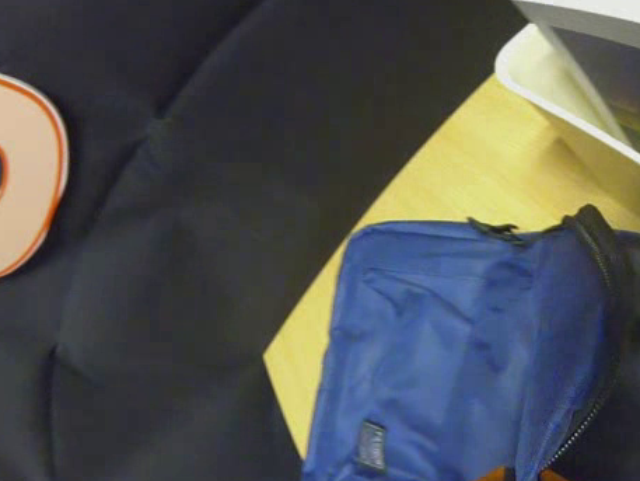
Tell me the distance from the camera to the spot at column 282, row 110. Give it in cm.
47.3
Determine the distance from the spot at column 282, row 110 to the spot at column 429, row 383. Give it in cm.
34.7
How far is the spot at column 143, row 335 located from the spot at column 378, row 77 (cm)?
46.7
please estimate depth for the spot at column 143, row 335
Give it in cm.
57.6
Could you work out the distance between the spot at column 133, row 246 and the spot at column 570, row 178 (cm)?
49.2
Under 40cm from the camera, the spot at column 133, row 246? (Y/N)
N
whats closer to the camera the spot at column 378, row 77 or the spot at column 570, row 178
spot at column 570, row 178
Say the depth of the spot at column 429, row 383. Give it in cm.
35.4
